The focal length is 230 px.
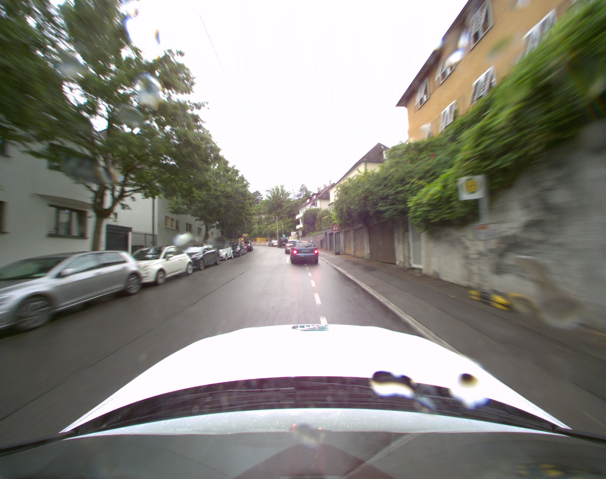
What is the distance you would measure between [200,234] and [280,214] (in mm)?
43477

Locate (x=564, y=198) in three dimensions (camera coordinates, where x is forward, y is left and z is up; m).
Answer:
(3.63, -4.12, 0.63)

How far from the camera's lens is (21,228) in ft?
30.8

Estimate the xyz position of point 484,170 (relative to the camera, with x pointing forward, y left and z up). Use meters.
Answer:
(4.77, -3.73, 1.41)

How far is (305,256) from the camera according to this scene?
1355 centimetres

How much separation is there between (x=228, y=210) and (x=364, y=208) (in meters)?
17.8

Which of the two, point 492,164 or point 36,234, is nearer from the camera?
point 492,164

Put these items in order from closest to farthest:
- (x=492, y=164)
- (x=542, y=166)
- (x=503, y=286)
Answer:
(x=542, y=166)
(x=492, y=164)
(x=503, y=286)

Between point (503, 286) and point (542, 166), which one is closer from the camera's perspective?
point (542, 166)

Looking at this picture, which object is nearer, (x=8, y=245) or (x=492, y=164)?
(x=492, y=164)

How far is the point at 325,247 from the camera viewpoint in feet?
94.2

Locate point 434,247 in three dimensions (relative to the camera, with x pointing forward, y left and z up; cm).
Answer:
(725, -407, -29)

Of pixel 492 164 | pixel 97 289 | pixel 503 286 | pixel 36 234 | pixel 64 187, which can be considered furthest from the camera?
pixel 64 187

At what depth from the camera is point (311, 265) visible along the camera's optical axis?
13.3 meters

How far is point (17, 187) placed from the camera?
30.5ft

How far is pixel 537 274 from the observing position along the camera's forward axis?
4.10 m

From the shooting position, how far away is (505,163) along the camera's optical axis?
4.21 m

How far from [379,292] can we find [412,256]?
3.70m

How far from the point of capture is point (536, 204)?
13.3 ft

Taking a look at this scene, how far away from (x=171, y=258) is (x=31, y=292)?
512 cm

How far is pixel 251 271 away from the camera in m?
10.8

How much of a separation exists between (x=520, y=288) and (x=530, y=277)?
32 cm

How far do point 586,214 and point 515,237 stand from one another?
3.86 feet
